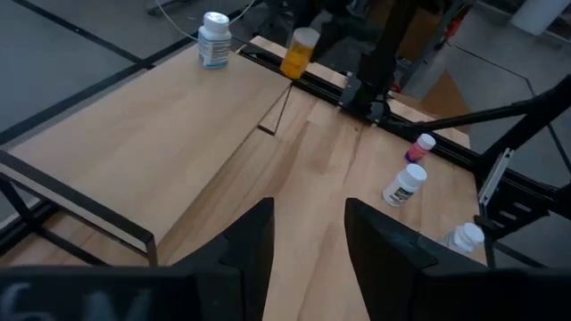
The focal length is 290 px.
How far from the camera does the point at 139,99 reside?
41.2 centimetres

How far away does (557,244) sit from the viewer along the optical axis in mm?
2138

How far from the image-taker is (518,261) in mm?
1915

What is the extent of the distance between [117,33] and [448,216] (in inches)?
104.53

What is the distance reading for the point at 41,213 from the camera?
40.2 centimetres

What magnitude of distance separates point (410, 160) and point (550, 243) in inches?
87.84

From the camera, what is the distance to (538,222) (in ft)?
7.382

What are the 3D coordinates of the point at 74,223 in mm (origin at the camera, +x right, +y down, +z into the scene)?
(-313, 89, 419)

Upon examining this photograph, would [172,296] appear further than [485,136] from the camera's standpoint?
No

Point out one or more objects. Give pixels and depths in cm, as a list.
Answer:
- white bottle [214,39]: 47.5 cm

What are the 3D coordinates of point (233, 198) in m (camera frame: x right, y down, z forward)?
(-0.098, 0.065, 0.526)

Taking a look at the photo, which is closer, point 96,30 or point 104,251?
point 104,251

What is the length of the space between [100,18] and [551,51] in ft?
22.739

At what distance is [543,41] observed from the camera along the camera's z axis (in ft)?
16.981

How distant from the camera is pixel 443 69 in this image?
3488mm

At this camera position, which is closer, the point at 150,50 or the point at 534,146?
the point at 150,50

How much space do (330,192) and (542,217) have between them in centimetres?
64.8

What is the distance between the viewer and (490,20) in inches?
209.90
